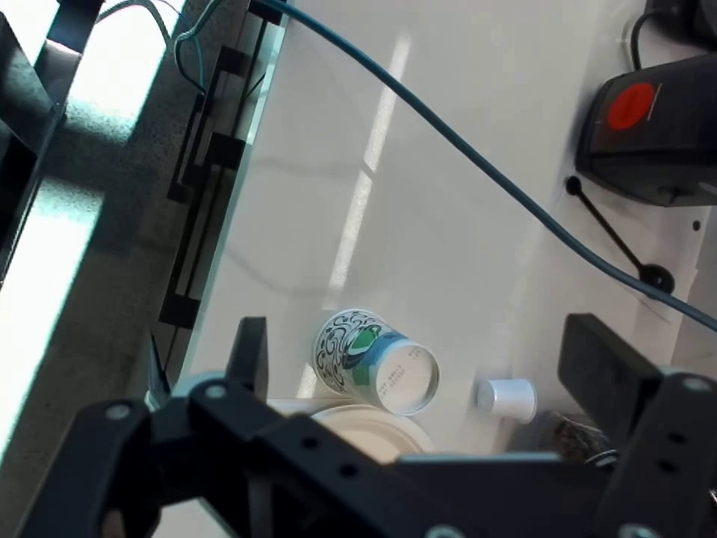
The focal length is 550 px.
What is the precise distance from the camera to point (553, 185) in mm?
641

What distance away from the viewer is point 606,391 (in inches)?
5.53

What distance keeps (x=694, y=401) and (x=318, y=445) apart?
0.253 ft

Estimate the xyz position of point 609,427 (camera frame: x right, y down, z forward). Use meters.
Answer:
(0.061, 0.039, 0.140)

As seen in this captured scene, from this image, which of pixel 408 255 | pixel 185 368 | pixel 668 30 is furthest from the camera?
pixel 668 30

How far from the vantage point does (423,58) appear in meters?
0.565

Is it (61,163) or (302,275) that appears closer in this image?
(302,275)

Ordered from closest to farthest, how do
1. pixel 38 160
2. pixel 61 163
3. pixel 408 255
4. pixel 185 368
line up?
pixel 185 368, pixel 408 255, pixel 38 160, pixel 61 163

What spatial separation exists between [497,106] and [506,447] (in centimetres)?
38.1

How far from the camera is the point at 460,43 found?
581mm

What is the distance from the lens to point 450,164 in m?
0.585

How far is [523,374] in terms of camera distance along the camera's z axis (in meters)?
0.641

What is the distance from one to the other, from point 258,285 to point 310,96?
18.5 centimetres

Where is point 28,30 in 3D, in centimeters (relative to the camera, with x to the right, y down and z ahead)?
(-66.3, -48.1, 105.7)

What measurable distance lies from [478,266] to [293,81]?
0.901 ft

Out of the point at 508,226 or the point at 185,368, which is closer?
the point at 185,368

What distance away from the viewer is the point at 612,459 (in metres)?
0.519

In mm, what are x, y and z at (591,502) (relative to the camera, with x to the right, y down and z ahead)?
(36, 37, 89)

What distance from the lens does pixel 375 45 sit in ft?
1.780

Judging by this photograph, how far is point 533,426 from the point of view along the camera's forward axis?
652 millimetres

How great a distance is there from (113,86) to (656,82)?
1.056m

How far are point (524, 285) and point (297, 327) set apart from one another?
270 mm

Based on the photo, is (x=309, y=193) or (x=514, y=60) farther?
(x=514, y=60)
